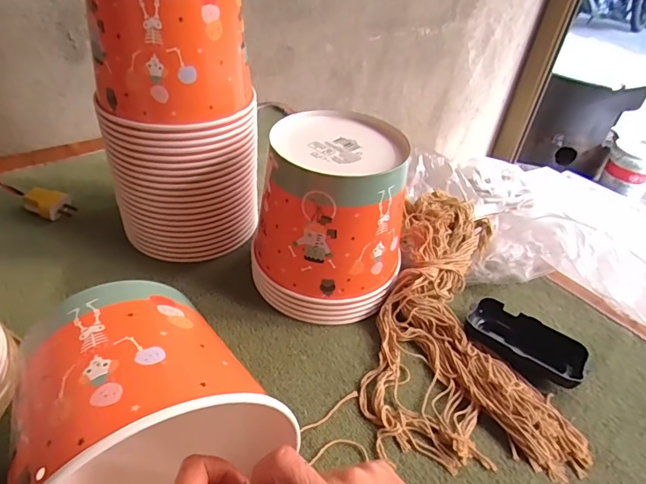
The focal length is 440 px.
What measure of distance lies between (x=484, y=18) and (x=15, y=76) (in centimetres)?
112.0

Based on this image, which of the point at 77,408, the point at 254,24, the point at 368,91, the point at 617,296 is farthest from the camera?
the point at 368,91

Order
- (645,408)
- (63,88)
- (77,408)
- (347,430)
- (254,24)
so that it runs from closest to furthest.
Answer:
(77,408)
(347,430)
(645,408)
(63,88)
(254,24)

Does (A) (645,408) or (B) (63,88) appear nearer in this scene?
(A) (645,408)

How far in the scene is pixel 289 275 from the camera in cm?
43.5

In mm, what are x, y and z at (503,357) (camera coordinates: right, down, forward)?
(172, 110, 429)

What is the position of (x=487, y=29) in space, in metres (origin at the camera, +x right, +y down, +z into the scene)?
(0.453, -0.587, 1.254)

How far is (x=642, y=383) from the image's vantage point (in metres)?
0.437

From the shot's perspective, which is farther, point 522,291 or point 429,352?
point 522,291

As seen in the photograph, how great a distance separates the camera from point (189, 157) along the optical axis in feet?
1.420

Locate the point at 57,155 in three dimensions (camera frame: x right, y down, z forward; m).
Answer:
(-0.410, -0.133, 0.673)

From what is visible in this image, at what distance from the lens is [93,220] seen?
0.552m

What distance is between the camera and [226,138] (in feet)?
1.450

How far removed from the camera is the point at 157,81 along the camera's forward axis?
38.8 centimetres

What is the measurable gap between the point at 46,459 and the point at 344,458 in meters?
0.225

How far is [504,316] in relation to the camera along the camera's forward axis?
0.466 m

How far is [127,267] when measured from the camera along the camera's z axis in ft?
1.640

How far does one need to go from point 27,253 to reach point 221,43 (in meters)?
0.320

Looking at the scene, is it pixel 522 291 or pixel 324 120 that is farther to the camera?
pixel 522 291

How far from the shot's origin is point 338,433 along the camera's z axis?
0.370 meters

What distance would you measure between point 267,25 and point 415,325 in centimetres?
63.8

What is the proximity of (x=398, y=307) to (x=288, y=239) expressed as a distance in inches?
5.43

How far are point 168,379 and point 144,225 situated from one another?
0.302 m
